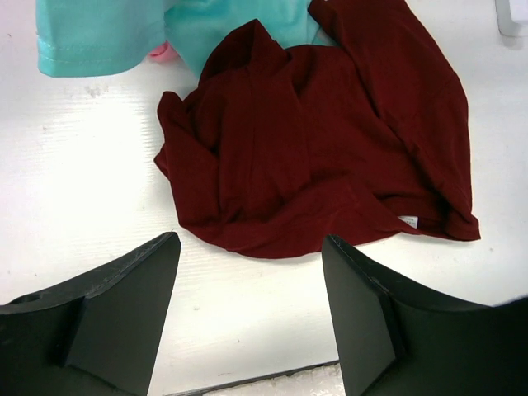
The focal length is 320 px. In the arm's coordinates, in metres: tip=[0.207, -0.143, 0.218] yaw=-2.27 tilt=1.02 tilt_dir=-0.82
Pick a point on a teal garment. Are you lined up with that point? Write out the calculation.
Teal garment: at (88, 37)
Where the gripper would land, going straight down: (221, 241)
Gap right in the picture ~ -0.082 m
Gap up in the picture ~ 0.102 m
Picture right, in the arm's axes = (cos(yaw), sin(yaw)) = (cos(-2.27), sin(-2.27)) = (-0.644, -0.765)
Picture up, in the arm's axes = (-sin(yaw), cos(yaw)) = (0.765, -0.644)
Move = gap right * picture right + gap up * picture up = -0.082 * (-0.644, -0.765) + 0.102 * (0.765, -0.644) = (0.131, -0.003) m
Target = tip + move = (0.207, -0.143) + (0.131, -0.003) = (0.338, -0.146) m
Distance to move = sqrt(0.131**2 + (-0.003)**2) = 0.131 m
Lined up (within 0.02 m)? 0.131 >= 0.02, so no
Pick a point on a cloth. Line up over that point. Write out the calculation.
Cloth: at (298, 144)
Where the gripper would land, going straight down: (221, 241)
Gap right in the picture ~ 0.070 m
Gap up in the picture ~ 0.093 m
Picture right, in the arm's axes = (cos(yaw), sin(yaw)) = (cos(-2.27), sin(-2.27)) = (-0.644, -0.765)
Picture up, in the arm's axes = (-sin(yaw), cos(yaw)) = (0.765, -0.644)
Move = gap right * picture right + gap up * picture up = 0.070 * (-0.644, -0.765) + 0.093 * (0.765, -0.644) = (0.026, -0.113) m
Target = tip + move = (0.207, -0.143) + (0.026, -0.113) = (0.233, -0.256) m
Distance to move = sqrt(0.026**2 + (-0.113)**2) = 0.116 m
Lined up before the move (within 0.02 m)? 0.116 >= 0.02, so no
